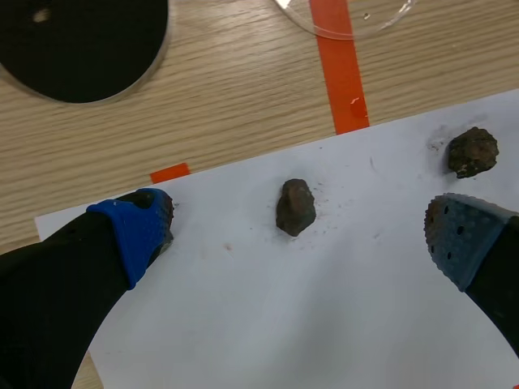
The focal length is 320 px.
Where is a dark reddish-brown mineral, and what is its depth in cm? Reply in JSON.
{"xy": [294, 210], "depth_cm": 16.1}
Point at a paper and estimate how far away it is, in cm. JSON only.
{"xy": [247, 305], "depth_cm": 18.6}
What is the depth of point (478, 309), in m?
0.212
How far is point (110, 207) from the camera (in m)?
0.089
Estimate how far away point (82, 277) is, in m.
0.076
